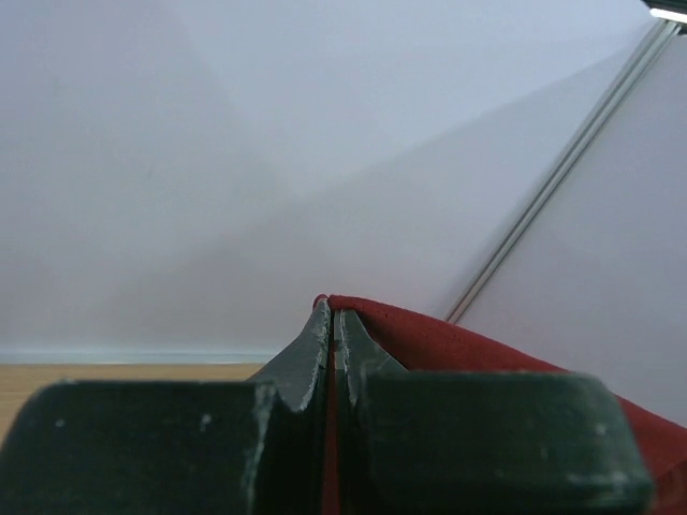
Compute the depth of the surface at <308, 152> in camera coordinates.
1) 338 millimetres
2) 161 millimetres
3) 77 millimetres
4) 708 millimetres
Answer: 4
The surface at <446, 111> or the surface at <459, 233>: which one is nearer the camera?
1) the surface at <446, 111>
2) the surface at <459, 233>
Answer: 1
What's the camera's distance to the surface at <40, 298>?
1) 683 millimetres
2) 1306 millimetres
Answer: 1
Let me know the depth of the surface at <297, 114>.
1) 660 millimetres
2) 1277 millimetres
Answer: 1
